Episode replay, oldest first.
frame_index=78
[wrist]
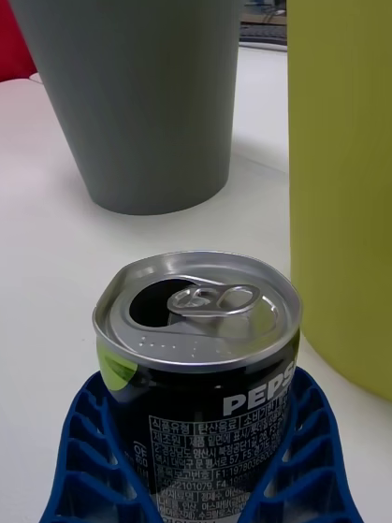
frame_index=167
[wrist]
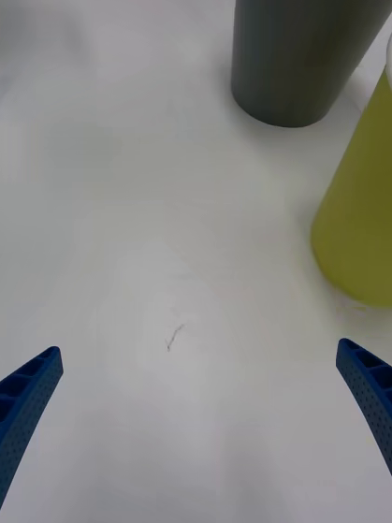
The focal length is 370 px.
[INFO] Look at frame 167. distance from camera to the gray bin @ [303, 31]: 0.374m
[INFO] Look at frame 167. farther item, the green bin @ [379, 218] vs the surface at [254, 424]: The surface at [254, 424]
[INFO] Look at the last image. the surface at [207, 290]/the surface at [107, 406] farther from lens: The surface at [207, 290]
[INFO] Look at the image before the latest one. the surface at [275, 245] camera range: 0.301m
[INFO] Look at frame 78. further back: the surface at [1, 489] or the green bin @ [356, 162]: The surface at [1, 489]
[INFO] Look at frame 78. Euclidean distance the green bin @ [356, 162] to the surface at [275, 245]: 0.171m
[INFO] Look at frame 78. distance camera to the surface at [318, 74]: 0.132m
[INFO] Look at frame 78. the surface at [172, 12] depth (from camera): 0.235m
